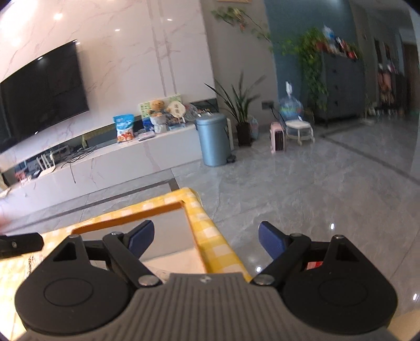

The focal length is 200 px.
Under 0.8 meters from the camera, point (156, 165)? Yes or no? no
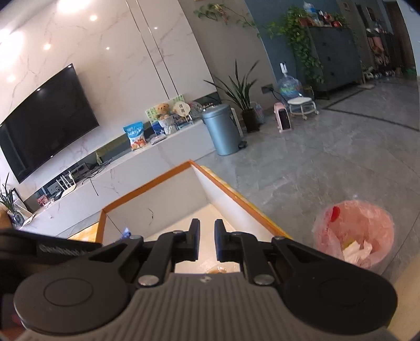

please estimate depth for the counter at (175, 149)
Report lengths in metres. 1.69 meters
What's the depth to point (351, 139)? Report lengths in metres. 1.12 meters
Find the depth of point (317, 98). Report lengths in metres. 2.09 meters
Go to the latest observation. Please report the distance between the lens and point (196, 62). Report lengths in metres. 1.70 meters
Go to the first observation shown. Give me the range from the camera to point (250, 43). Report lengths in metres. 1.67 meters
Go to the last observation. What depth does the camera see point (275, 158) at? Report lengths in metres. 1.29 meters
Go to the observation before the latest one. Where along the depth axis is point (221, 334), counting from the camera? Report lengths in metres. 0.04 meters
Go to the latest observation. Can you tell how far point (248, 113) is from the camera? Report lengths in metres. 1.81 meters
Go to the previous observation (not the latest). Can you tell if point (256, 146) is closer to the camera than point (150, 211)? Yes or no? no
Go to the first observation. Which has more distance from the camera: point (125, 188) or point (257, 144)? point (257, 144)
